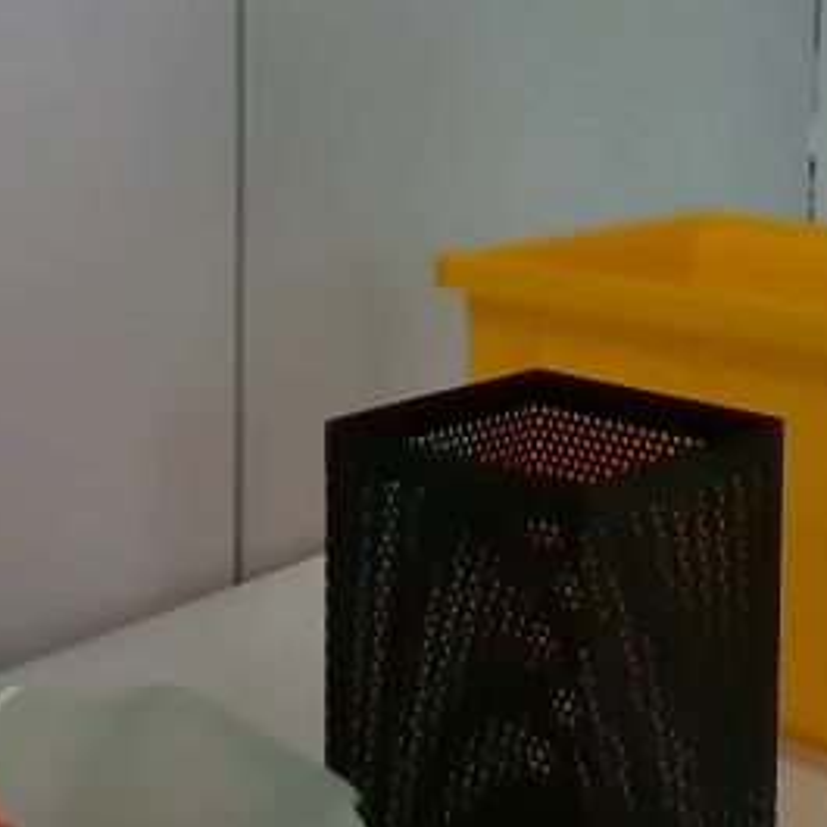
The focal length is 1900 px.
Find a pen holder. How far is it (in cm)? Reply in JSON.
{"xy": [557, 544], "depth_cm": 36.9}
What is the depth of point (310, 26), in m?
0.65
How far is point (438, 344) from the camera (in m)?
0.72
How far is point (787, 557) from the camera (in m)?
0.50
